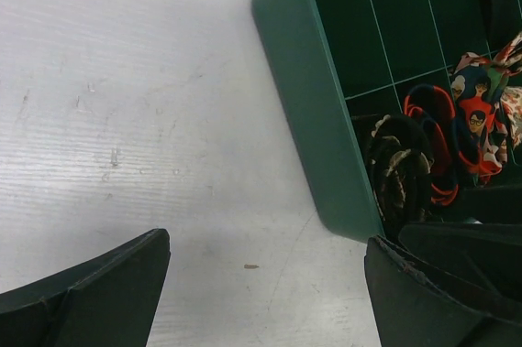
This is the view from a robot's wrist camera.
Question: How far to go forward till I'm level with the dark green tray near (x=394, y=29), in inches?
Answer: Estimated 7.9 in.

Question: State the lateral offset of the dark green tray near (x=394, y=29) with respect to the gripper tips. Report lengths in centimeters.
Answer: Around 9.4 cm to the right.

